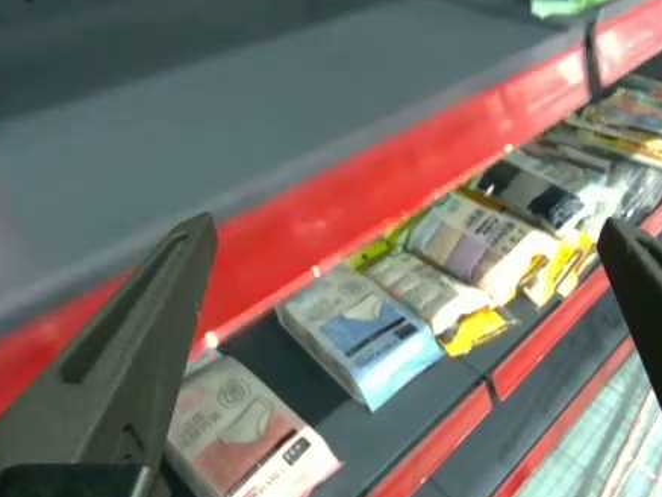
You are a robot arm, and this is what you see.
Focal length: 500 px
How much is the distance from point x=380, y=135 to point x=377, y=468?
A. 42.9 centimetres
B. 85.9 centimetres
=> A
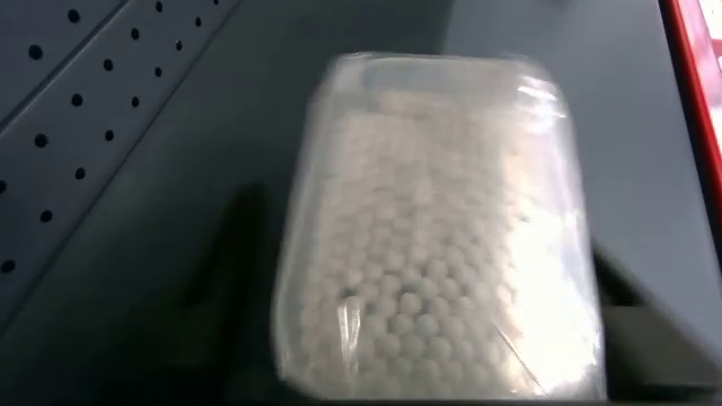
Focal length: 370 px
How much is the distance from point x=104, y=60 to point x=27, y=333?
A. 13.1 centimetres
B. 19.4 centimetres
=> A
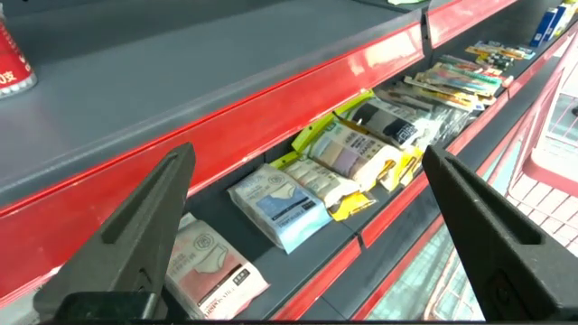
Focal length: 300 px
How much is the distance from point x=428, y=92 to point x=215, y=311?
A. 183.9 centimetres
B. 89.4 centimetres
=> B
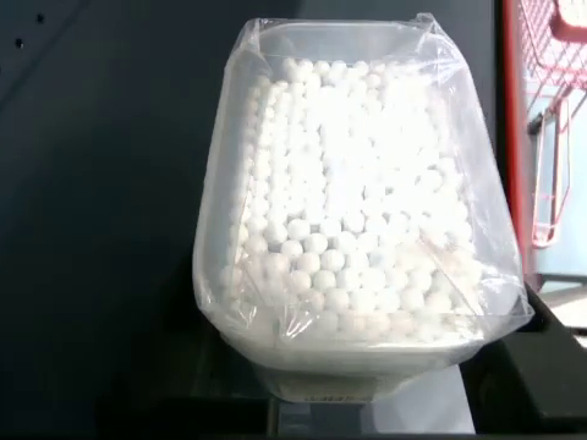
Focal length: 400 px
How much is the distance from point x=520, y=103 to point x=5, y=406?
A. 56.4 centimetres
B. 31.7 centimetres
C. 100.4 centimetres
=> B
